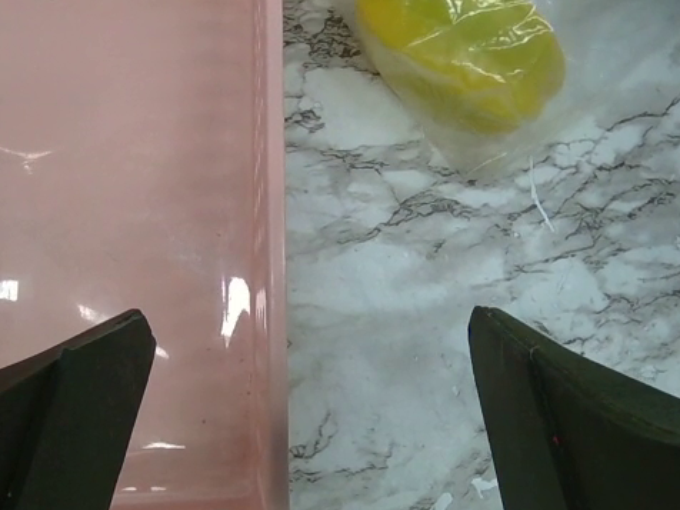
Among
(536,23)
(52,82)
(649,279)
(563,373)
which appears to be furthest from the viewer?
(649,279)

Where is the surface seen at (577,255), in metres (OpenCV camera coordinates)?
(0.117, 0.000, 0.276)

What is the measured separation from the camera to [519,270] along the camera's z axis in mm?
271

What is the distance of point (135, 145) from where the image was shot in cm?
25.2

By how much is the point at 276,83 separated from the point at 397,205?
0.345ft

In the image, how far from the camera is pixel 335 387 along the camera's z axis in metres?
0.251

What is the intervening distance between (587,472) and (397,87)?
0.699 feet

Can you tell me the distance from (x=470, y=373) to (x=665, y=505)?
7.86 inches

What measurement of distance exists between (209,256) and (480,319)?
14.4 cm

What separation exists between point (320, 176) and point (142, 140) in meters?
0.083

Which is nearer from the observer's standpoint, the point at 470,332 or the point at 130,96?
the point at 470,332

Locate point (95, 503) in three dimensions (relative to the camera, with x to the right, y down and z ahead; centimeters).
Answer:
(-5.0, 5.0, 11.3)

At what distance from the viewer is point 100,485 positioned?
0.116 metres

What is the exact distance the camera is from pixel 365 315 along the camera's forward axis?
0.844 ft

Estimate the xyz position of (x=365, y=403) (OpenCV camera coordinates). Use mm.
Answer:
(11, 67, 252)

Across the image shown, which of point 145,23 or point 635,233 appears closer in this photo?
point 145,23

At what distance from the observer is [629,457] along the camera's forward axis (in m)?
0.072

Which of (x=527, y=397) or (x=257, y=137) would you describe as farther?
(x=257, y=137)

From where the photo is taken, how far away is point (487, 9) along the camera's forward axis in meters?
0.227

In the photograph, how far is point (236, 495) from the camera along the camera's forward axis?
23.6 centimetres

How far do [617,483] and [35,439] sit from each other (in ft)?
0.289

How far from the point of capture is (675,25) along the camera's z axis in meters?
0.302

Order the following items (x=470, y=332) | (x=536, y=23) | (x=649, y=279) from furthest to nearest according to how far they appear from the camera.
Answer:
(x=649, y=279), (x=536, y=23), (x=470, y=332)
